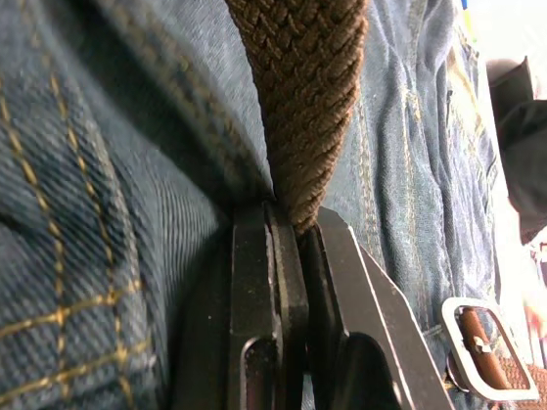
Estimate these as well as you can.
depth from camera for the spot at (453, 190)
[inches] 10.6 inches
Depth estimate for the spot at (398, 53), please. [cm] 22.9 centimeters
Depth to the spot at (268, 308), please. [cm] 5.8 centimeters
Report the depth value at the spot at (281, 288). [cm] 6.4 centimeters
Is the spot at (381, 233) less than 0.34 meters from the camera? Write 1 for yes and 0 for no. 1
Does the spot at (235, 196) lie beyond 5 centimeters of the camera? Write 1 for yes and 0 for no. 1
